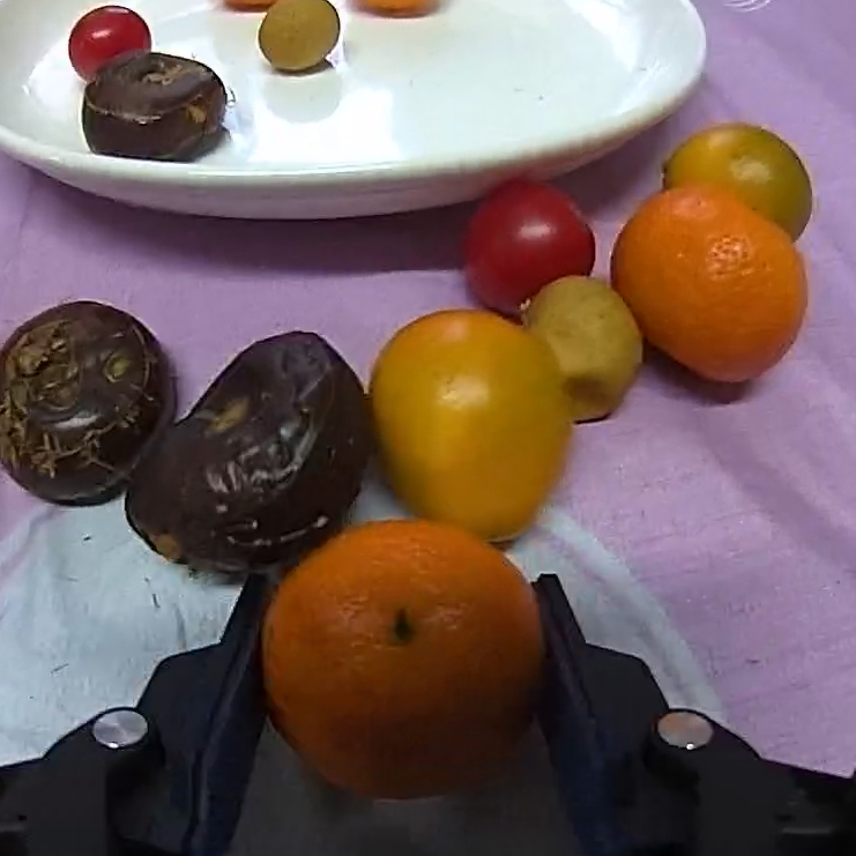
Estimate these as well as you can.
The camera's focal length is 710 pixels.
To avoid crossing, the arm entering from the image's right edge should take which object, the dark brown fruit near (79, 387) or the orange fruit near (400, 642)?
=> The orange fruit.
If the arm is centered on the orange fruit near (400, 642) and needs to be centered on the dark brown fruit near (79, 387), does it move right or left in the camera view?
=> Left.
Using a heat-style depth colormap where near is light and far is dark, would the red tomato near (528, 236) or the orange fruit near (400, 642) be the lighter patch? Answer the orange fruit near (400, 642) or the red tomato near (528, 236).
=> The orange fruit.
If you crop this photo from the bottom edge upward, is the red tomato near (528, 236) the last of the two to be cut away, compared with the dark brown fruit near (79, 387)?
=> Yes.
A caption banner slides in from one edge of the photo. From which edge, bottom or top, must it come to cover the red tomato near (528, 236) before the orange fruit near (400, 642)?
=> Top.
